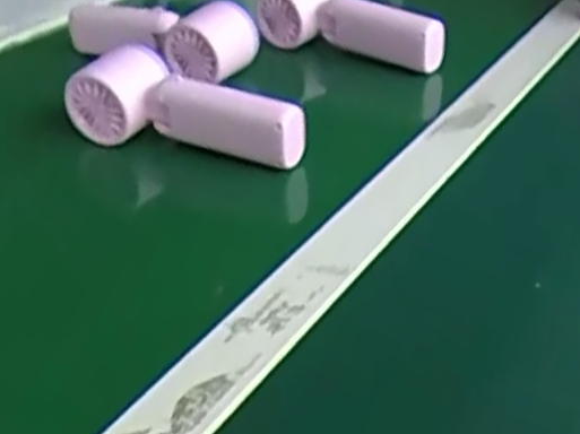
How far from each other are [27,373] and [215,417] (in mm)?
423

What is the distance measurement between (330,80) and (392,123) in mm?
71

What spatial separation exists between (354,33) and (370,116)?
0.077 meters

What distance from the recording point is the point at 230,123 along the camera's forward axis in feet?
1.897

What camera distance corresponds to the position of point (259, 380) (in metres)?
0.404

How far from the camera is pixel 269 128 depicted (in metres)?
0.563

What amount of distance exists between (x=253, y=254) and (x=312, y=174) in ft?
0.839

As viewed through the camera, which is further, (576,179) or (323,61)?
(323,61)

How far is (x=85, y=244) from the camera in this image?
71.2 cm

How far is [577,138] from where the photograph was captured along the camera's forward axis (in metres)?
0.600

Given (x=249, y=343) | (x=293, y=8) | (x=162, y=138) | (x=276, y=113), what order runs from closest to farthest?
(x=249, y=343) < (x=276, y=113) < (x=162, y=138) < (x=293, y=8)

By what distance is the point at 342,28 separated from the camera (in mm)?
742

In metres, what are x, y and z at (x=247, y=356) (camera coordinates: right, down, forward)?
(-0.020, 0.065, 0.418)

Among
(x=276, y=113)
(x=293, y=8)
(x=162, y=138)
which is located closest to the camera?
(x=276, y=113)

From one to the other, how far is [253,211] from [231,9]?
0.614 ft

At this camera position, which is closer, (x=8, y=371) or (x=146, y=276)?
(x=146, y=276)

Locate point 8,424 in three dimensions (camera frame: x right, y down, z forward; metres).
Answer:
(-0.239, 0.176, 0.776)

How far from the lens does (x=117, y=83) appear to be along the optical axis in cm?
60.2

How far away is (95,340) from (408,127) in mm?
311

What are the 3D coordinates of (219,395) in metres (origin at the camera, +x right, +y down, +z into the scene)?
(-0.031, 0.079, 0.400)

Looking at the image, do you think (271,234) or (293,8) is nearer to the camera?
(271,234)

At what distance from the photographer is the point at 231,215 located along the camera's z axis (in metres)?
0.614

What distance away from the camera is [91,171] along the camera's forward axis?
2.145 ft
